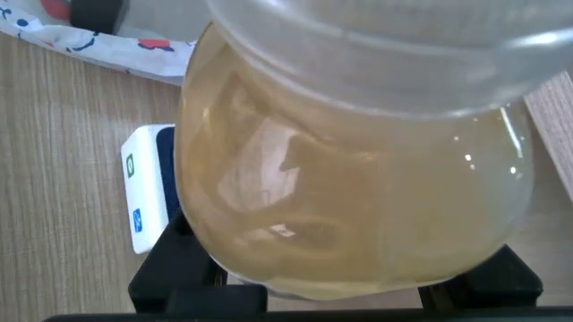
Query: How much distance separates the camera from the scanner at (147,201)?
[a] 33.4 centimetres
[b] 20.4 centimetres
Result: [b]
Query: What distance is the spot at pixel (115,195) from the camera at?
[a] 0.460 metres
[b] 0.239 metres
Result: [b]
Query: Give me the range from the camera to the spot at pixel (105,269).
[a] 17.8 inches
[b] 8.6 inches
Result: [b]
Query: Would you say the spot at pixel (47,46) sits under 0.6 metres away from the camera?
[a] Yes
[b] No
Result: [a]
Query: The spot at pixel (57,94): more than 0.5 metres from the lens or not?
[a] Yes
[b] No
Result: [b]
